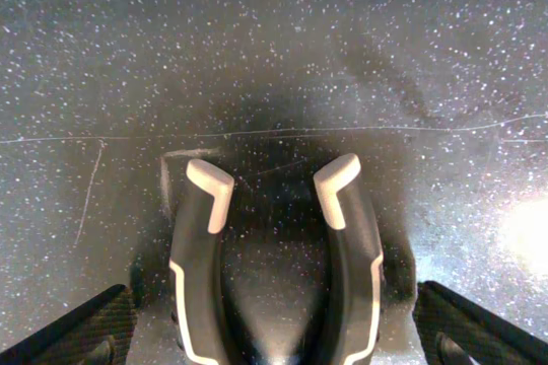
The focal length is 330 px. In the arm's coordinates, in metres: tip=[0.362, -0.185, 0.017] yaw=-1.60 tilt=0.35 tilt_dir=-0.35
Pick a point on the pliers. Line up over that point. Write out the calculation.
Pliers: pixel (203, 252)
Going straight down, the gripper lands at: (266, 298)
Gap right in the image ≈ -0.017 m
Gap up in the image ≈ 0.020 m
Image right, in the arm's axes = (cos(yaw), sin(yaw)) = (cos(-1.60), sin(-1.60)) = (-0.029, -1.000)
Image up, in the arm's axes = (-sin(yaw), cos(yaw)) = (1.000, -0.029)
Move = gap right * image right + gap up * image up = -0.017 * (-0.029, -1.000) + 0.020 * (1.000, -0.029) = (0.020, 0.016) m
Target = tip + move = (0.362, -0.185) + (0.020, 0.016) = (0.382, -0.169) m
Length of the move = sqrt(0.020^2 + 0.016^2) = 0.026 m
Already lined up (within 0.02 m)? 0.026 >= 0.02, so no
